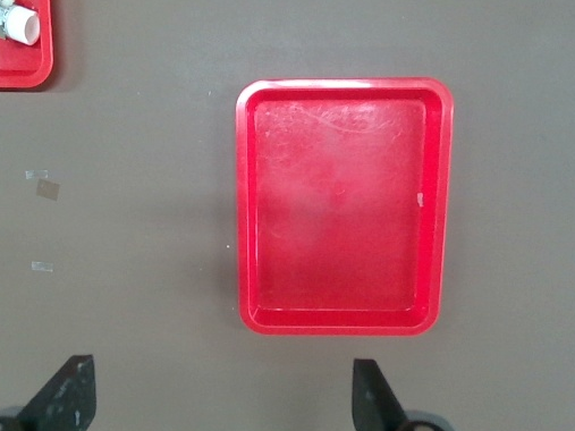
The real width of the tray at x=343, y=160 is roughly 10 in.
